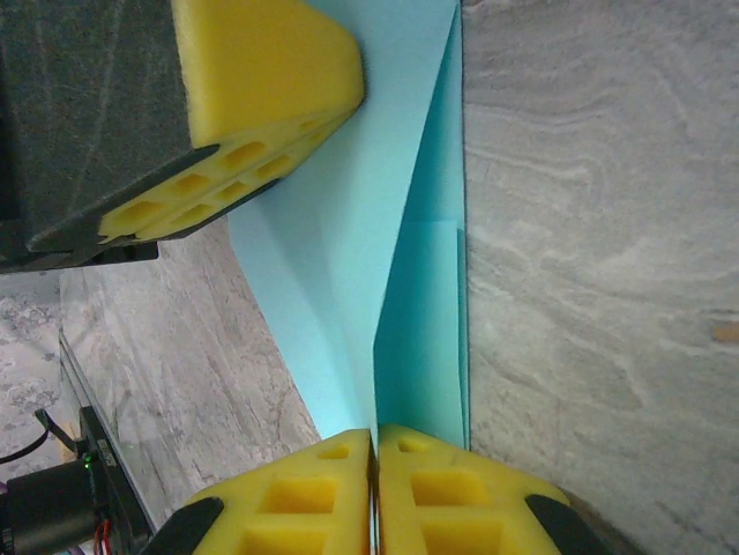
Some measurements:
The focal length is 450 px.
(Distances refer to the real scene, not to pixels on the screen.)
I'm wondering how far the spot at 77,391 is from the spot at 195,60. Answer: The direct distance between the spot at 195,60 and the spot at 77,391 works out to 54 cm.
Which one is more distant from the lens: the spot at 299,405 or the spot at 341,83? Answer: Of the spot at 299,405 and the spot at 341,83, the more remote from the camera is the spot at 299,405.
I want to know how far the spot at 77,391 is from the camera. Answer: From the look of it, the spot at 77,391 is 49 cm from the camera.
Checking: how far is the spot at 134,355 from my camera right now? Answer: From the viewpoint of this photo, the spot at 134,355 is 28 cm away.
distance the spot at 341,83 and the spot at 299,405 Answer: The spot at 341,83 and the spot at 299,405 are 9 cm apart.
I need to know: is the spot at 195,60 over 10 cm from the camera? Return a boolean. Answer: False
